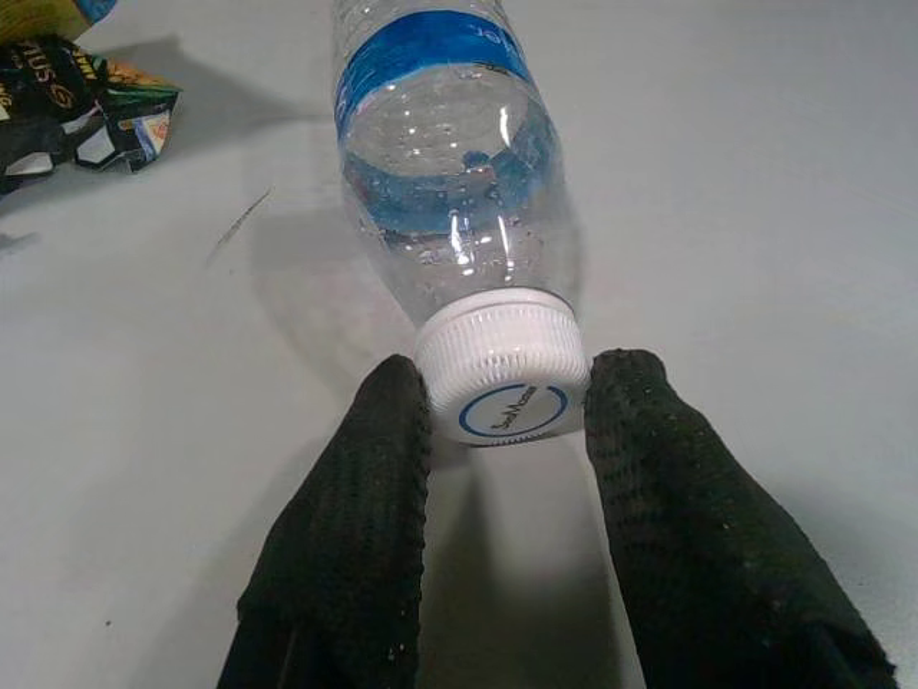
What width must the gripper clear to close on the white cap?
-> 2.7 cm
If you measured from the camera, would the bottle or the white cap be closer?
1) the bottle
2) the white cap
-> 2) the white cap
